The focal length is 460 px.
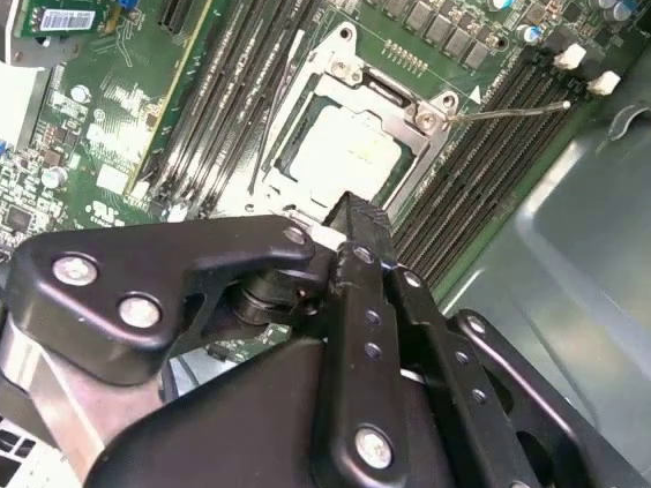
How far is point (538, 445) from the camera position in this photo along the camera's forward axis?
101mm

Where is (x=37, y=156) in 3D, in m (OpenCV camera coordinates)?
(-0.144, -0.044, 0.226)

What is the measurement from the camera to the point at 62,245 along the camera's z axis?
7.5cm

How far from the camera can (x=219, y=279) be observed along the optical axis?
97 mm

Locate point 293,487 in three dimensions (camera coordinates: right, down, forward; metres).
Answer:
(-0.004, 0.033, 0.061)

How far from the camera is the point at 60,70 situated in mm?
209

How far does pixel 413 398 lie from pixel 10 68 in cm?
22.0

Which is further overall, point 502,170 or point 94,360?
point 502,170

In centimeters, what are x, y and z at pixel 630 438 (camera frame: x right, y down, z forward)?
(9.0, 5.8, 13.3)

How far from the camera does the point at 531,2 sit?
0.652 ft

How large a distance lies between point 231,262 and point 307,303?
2.9 centimetres

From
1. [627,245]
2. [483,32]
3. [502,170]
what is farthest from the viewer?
[502,170]

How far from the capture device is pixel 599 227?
0.187 metres

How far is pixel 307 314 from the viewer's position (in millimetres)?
117

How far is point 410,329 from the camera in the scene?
0.362ft

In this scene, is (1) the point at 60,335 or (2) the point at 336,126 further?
(2) the point at 336,126

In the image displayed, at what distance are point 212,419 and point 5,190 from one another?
0.758 ft

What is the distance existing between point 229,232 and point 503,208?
0.179 metres

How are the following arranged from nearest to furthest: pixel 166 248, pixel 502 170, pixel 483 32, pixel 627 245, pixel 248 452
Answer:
pixel 248 452 < pixel 166 248 < pixel 627 245 < pixel 483 32 < pixel 502 170

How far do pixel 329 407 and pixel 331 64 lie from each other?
0.172 m

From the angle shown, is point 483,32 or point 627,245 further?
point 483,32

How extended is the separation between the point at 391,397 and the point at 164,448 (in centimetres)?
3.7

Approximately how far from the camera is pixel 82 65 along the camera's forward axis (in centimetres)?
20.8
